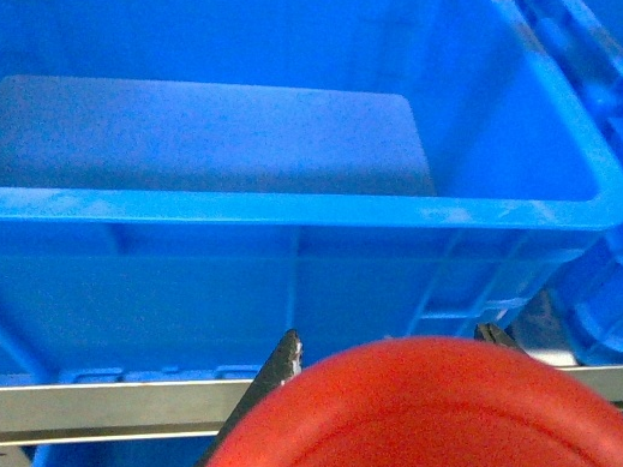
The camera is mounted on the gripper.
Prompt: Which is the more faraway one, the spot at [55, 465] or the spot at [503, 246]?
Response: the spot at [55, 465]

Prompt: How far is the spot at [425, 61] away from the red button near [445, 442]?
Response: about 43.4 cm

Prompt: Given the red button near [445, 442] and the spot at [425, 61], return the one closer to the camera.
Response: the red button near [445, 442]

